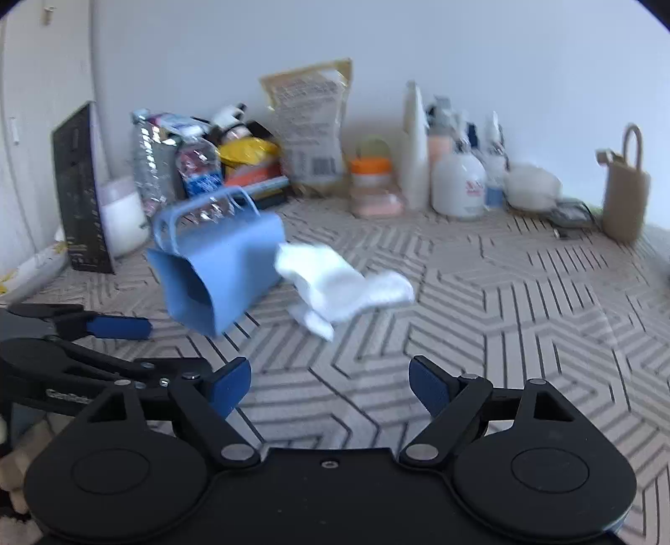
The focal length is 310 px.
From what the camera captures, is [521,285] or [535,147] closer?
[521,285]

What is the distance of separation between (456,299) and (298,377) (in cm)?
14.2

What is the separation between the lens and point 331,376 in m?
0.193

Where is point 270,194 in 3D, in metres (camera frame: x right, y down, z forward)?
(-0.099, -0.159, 0.488)

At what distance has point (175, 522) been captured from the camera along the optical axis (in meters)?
0.035

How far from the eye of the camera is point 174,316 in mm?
259

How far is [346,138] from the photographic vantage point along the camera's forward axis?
1.800ft

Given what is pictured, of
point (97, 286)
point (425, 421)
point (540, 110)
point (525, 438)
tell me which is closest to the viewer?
point (525, 438)

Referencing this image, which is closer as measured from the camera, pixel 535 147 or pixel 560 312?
pixel 560 312

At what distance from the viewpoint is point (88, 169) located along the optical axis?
30.6 centimetres

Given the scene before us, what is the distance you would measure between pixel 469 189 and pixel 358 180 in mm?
177

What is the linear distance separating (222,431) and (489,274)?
0.899ft

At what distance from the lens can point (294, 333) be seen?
0.232m

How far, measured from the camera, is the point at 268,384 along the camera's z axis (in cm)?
19.2

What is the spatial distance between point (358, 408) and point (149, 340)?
0.190m

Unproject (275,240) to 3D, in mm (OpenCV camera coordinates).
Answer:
(-48, -45, 268)

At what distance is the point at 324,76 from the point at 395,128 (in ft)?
0.559

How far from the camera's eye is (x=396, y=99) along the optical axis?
0.480 m

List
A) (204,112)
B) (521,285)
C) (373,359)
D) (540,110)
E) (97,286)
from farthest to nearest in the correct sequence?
(204,112) > (540,110) > (97,286) > (521,285) > (373,359)

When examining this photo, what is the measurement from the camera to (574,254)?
28.2 cm

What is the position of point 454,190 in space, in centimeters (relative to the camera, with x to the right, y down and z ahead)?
(16.0, -13.1, 36.7)

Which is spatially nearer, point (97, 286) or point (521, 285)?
point (521, 285)

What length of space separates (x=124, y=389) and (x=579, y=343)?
0.270 meters
